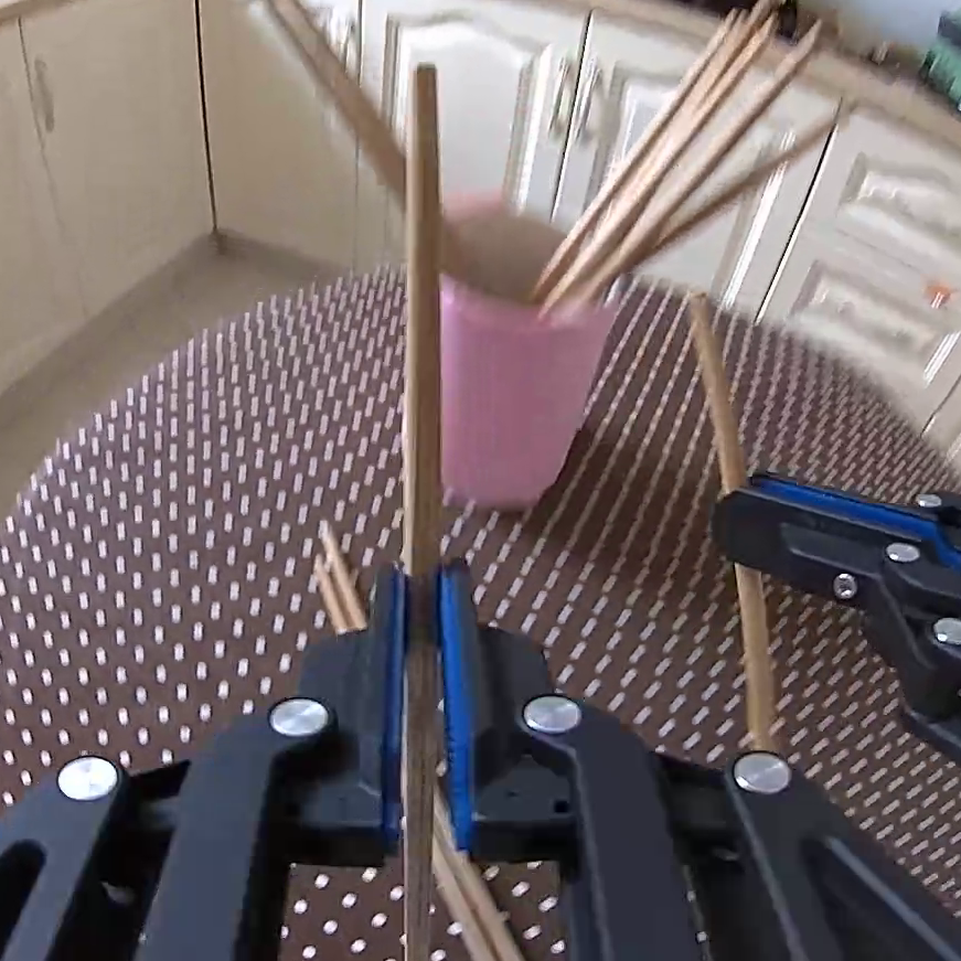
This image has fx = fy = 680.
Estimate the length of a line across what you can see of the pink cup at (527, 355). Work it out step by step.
Real size ≈ 12.8 cm
Endpoints: (527, 217), (527, 506)
Size in pixels = 506 - 217 = 289 px
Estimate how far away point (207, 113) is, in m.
1.36
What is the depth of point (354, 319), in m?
0.39
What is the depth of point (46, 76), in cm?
94.9
